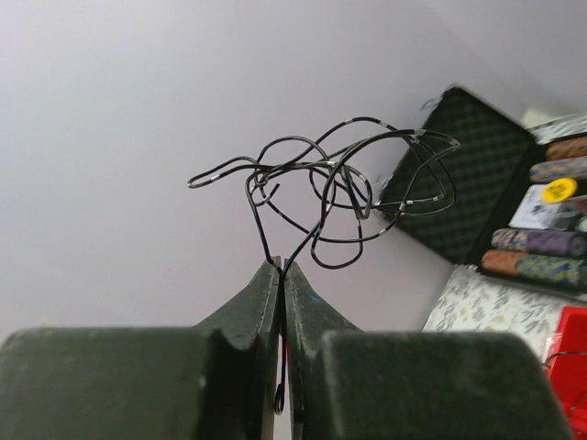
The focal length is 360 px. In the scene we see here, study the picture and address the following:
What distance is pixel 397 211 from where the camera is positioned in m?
0.645

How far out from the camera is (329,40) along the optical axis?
2.198ft

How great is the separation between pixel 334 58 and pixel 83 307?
60.8 centimetres

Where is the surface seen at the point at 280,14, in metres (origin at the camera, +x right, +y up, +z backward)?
(-0.011, 0.376, -0.642)

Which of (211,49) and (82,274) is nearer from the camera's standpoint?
(82,274)

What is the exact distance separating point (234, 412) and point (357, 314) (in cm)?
66.6

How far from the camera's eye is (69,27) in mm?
542

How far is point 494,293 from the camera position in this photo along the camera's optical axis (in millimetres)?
615

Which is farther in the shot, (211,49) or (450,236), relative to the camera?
(450,236)

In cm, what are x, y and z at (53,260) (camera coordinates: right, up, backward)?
(-34.9, -5.6, -53.4)

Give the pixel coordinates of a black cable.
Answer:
(332, 181)

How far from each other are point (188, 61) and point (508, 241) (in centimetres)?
61.3

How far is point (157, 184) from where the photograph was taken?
0.577m

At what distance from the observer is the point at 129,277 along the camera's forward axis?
56.5 cm

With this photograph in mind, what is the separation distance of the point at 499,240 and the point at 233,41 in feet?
1.881

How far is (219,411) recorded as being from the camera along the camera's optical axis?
3.5 centimetres

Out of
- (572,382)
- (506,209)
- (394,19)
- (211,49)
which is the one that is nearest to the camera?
(572,382)

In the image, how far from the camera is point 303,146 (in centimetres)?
65.4
